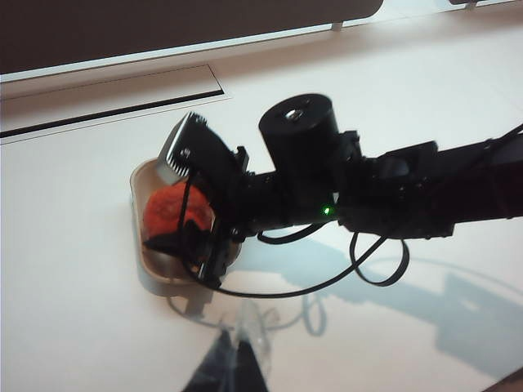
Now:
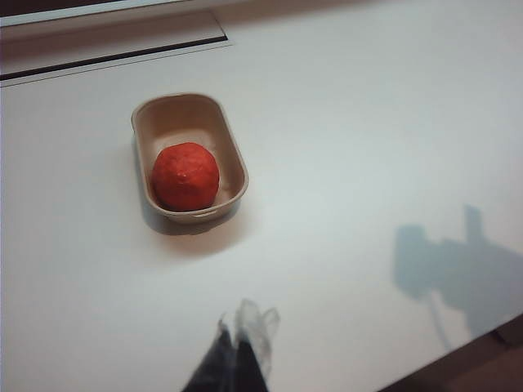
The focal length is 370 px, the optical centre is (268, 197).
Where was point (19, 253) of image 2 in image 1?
[16, 319]
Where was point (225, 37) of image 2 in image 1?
[222, 91]
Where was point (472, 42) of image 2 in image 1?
[460, 93]
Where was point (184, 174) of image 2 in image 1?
hidden
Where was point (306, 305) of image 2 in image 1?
[300, 372]
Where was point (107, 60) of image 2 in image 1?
[107, 116]
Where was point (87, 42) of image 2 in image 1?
[88, 97]
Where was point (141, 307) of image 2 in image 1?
[136, 377]
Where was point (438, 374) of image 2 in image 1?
out of view
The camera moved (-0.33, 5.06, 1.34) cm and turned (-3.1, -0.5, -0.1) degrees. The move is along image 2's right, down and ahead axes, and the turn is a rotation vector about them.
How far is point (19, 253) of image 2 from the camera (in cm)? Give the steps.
Same point in image 1: (16, 319)
Lens distortion: small
Corrected for the turn = (16, 319) rotated by (3.1, 0.5, 0.1) degrees = (24, 296)
Parallax in y = 296 − 253 = 43 px
Pixels from centre = 296 − 197 = 99 px
Depth = (focal length × move down − pixels from centre × move ahead) / parallax = (370 × 5.06 − 99 × 1.34) / 43 = (1872.2 − 132.66) / 43 = 1739.54 / 43 = 40.5 cm
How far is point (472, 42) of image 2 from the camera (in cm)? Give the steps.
Same point in image 1: (460, 93)
Lens distortion: small
Corrected for the turn = (460, 93) rotated by (3.1, 0.5, 0.1) degrees = (468, 71)
Parallax in y = 71 − 42 = 29 px
Pixels from centre = 71 − 197 = -126 px
Depth = (focal length × move down − pixels from centre × move ahead) / parallax = (370 × 5.06 − (-126) × 1.34) / 29 = (1872.2 − (-168.84)) / 29 = 2041.04 / 29 = 70.4 cm
